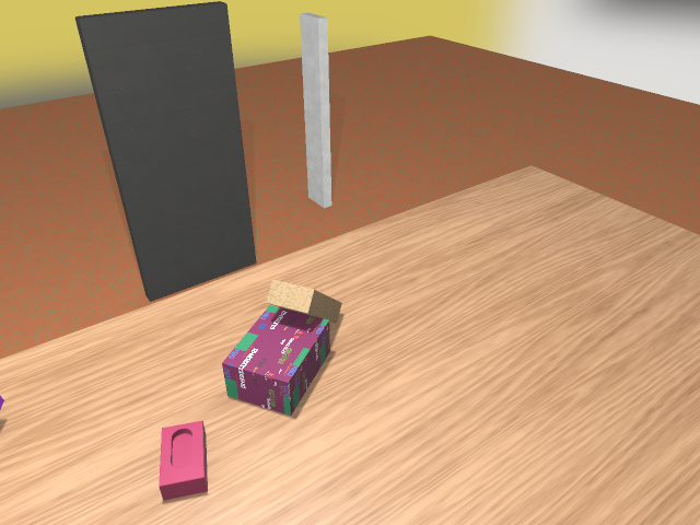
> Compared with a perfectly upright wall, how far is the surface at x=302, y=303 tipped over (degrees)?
44°
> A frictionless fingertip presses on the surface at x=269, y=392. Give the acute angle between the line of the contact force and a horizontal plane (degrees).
0°
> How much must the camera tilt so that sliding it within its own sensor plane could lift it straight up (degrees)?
34°
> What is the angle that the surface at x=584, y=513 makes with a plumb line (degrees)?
90°
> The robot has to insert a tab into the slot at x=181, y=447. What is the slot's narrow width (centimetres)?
1.9cm
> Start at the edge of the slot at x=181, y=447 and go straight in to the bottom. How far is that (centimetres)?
0.6cm
